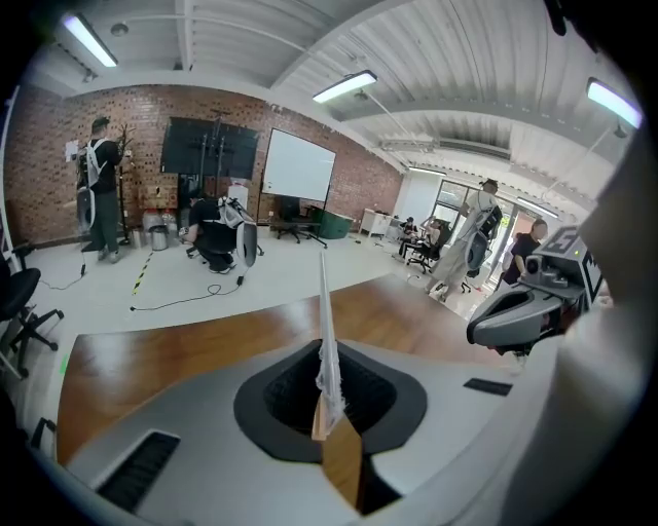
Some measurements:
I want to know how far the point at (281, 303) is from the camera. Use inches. 54.6
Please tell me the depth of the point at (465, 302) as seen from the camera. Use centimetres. 221.4
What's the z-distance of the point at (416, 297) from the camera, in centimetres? 52.1
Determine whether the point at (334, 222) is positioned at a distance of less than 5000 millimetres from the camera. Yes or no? Yes.
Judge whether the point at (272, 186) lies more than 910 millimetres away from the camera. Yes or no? Yes.
